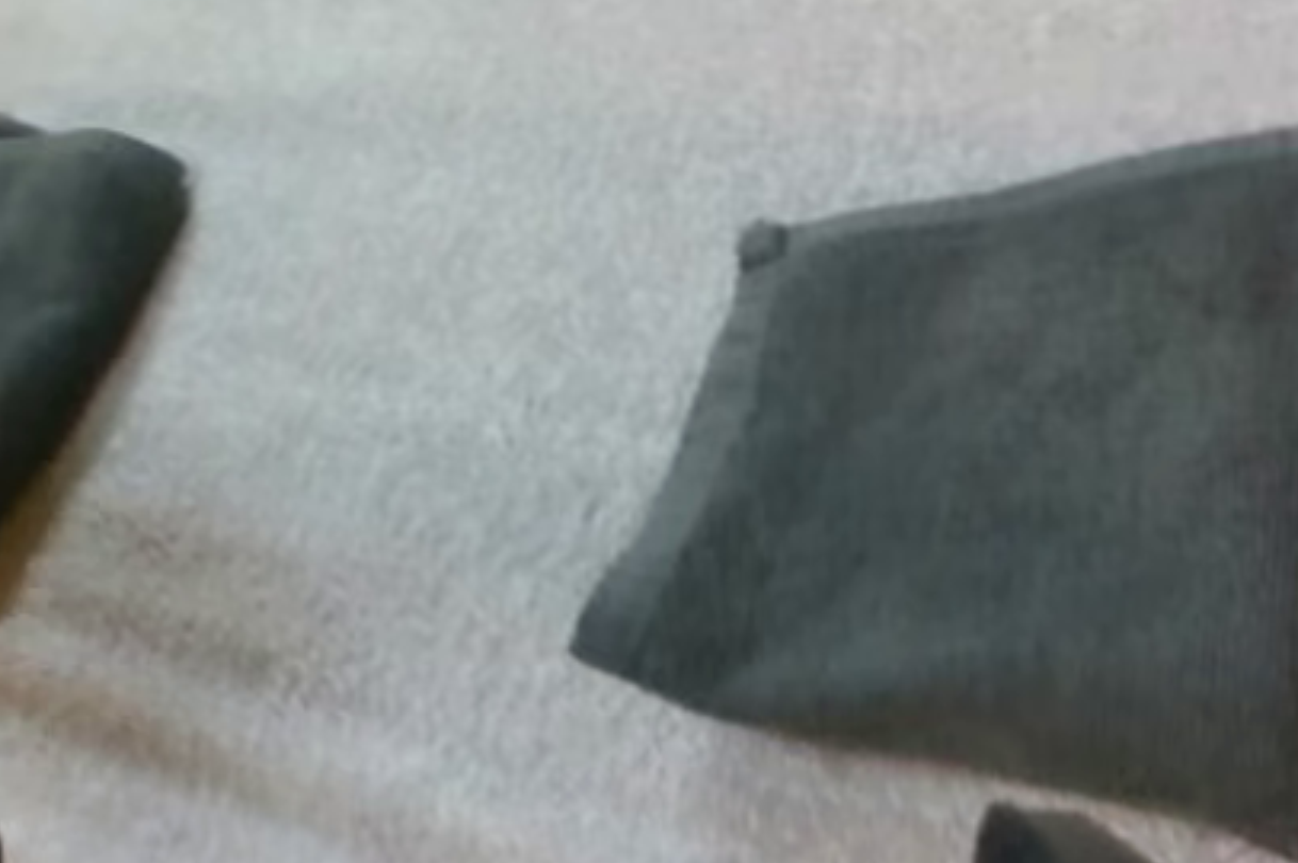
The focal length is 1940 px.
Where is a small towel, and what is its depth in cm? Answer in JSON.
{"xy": [1018, 503], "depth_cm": 40.2}
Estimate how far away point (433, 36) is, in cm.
56.4
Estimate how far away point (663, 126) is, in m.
0.503
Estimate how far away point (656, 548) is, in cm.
44.4
